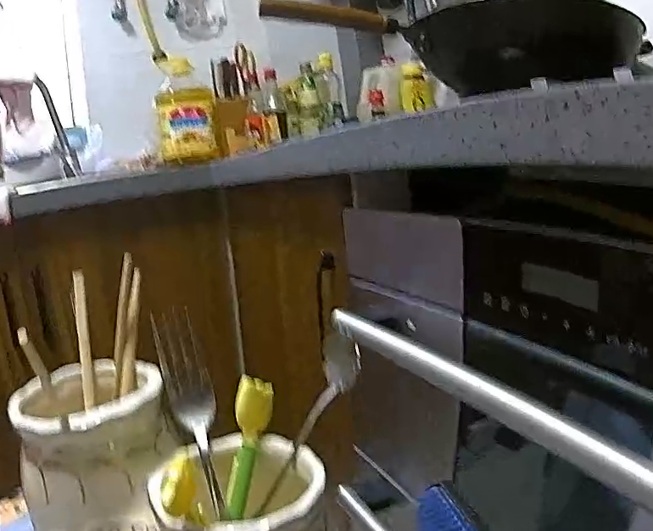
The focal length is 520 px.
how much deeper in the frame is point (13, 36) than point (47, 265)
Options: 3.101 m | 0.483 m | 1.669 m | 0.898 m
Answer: 0.483 m
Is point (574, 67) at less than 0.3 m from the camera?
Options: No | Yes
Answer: No
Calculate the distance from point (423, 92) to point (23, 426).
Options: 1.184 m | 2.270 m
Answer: 1.184 m
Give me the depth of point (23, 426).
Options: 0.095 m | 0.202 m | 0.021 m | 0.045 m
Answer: 0.202 m
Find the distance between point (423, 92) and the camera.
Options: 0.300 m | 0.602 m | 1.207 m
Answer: 1.207 m
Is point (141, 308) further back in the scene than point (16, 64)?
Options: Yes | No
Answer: No
